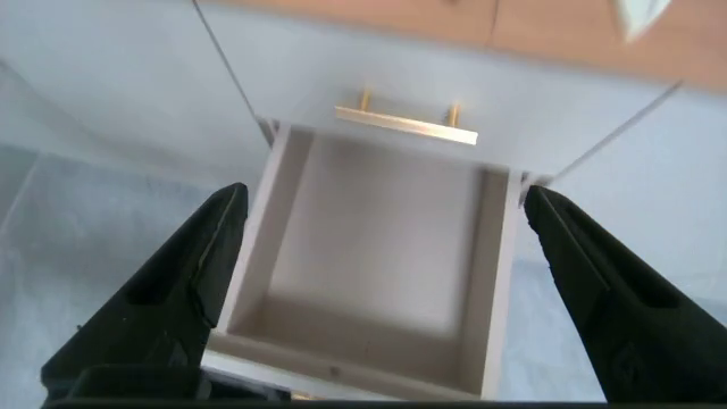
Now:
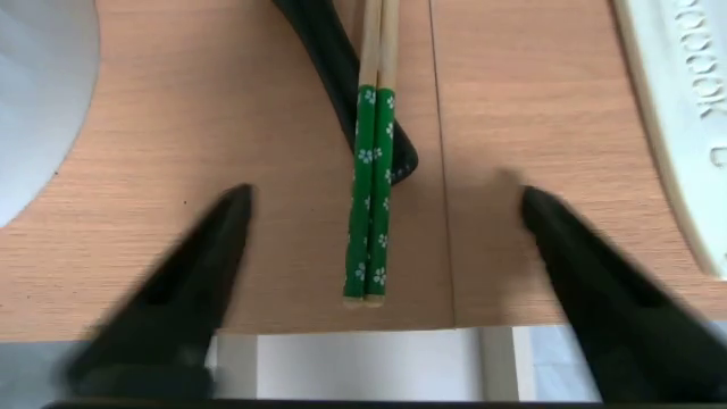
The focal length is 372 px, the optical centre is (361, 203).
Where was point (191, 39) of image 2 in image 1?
out of view
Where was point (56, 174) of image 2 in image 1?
out of view
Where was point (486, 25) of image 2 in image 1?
out of view
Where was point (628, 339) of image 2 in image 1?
on the gripper
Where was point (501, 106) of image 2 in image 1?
out of view
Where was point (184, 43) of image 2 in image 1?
out of view
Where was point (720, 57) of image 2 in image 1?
out of view
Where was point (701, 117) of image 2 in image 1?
out of view
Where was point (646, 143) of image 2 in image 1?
out of view
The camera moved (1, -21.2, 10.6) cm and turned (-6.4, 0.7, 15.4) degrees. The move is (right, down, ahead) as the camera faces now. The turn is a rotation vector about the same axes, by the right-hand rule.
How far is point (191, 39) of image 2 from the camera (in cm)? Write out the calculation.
In image 1: out of view, so can't triangulate
Estimated depth ≈ 15.9 cm
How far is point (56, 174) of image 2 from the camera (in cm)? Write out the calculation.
In image 1: out of view, so can't triangulate
Estimated depth ≈ 14.7 cm
